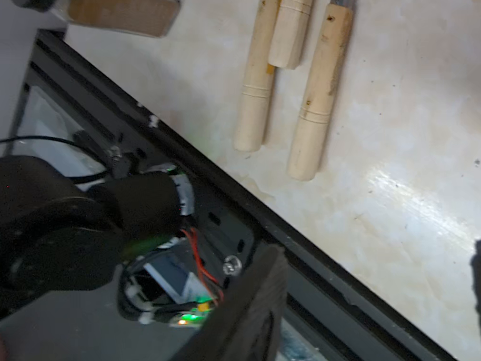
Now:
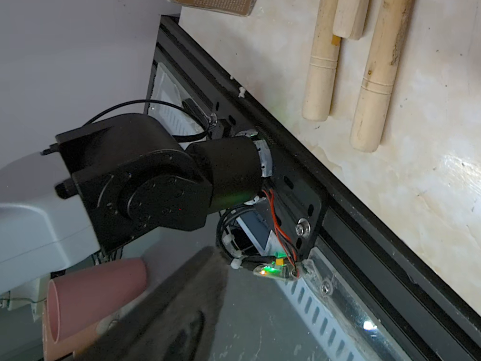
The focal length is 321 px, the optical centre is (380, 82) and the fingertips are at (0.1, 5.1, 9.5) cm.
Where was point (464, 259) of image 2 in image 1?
[398, 274]
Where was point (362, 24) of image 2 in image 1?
[298, 54]
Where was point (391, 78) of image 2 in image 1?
[329, 107]
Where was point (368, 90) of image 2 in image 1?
[306, 119]
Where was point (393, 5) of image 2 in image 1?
[331, 38]
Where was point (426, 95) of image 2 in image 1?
[362, 123]
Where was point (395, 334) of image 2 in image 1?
[333, 358]
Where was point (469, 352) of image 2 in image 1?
[405, 360]
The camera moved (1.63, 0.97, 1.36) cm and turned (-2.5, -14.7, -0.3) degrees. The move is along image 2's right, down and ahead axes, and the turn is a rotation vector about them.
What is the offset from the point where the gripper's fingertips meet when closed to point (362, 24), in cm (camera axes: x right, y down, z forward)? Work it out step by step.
In image 1: (298, 54)
Lens distortion: small
With the camera's turn undone = (298, 54) rotated by (2.5, 14.7, 0.3) degrees = (382, 41)
Parallax in x = 382 - 362 = 20 px
Pixels from centre = 382 - 380 = 2 px
Depth = (focal length * move right - pixels from centre * move ahead) / parallax = (321 * 1.63 - 2 * 1.36) / 20 = (523.23 - 2.72) / 20 = 520.51 / 20 = 26.0 cm
Right of the camera ≈ -1.5 cm
Down from the camera ≈ -4.4 cm
From the fingertips = (right, down, depth) - fingertips = (-1.5, -4.4, 26.0) - (0.1, 5.1, 9.5) = (-1.6, -9.5, 16.5) cm
Between the fingers? no
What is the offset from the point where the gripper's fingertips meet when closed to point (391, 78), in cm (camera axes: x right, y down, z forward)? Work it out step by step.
In image 1: (329, 107)
Lens distortion: small
With the camera's turn undone = (329, 107) rotated by (2.5, 14.7, 0.3) degrees = (412, 93)
Parallax in x = 412 - 391 = 21 px
Pixels from centre = 412 - 380 = 32 px
Depth = (focal length * move right - pixels from centre * move ahead) / parallax = (321 * 1.63 - 32 * 1.36) / 21 = (523.23 - 43.52) / 21 = 479.71 / 21 = 22.8 cm
Right of the camera = (x - centre x) * depth / focal length = (391 - 380) * 22.8 / 321 = 0.8 cm
Down from the camera = (y - centre y) * depth / focal length = (78 - 82) * 22.8 / 321 = -0.3 cm
From the fingertips = (right, down, depth) - fingertips = (0.8, -0.3, 22.8) - (0.1, 5.1, 9.5) = (0.7, -5.4, 13.3) cm
Between the fingers? no
